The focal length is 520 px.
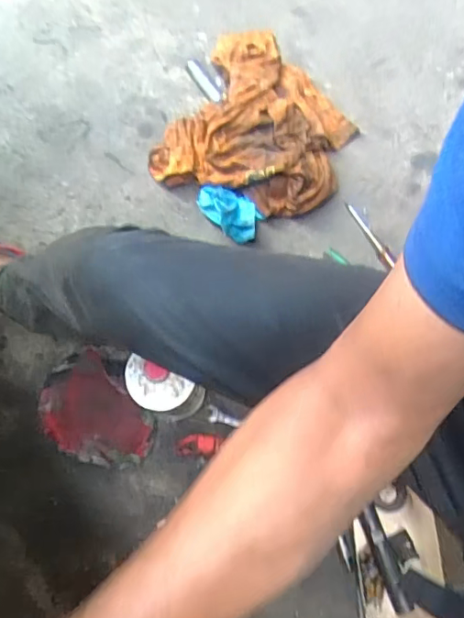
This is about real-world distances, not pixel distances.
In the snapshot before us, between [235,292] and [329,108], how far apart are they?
2.046ft

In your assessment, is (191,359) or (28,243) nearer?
(191,359)

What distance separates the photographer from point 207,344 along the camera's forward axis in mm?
410

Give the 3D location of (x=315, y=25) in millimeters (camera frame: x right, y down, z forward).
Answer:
(164, -557, 997)

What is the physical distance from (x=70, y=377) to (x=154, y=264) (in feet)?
1.474

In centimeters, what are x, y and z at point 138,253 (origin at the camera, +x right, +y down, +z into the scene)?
(-7.3, -4.4, 40.8)

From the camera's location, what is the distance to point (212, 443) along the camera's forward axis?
0.764m

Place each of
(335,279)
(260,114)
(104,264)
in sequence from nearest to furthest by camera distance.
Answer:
1. (104,264)
2. (335,279)
3. (260,114)

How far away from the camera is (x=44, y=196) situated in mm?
887

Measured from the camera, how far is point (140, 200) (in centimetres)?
87.2

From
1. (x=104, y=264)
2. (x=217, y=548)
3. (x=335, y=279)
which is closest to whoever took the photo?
(x=217, y=548)

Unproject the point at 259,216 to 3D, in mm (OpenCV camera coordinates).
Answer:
(44, -150, 838)

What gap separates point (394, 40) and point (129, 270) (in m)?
0.828

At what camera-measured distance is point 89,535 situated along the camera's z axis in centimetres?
74.5

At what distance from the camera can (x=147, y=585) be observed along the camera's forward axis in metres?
0.279

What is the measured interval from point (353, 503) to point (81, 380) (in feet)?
1.824

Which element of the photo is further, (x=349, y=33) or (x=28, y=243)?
(x=349, y=33)

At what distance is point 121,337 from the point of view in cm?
44.2

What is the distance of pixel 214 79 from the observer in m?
0.956

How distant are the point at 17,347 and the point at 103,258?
1.617ft

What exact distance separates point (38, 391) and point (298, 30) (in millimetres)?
809

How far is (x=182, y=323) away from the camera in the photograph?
1.316 feet

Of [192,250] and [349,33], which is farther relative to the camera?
[349,33]
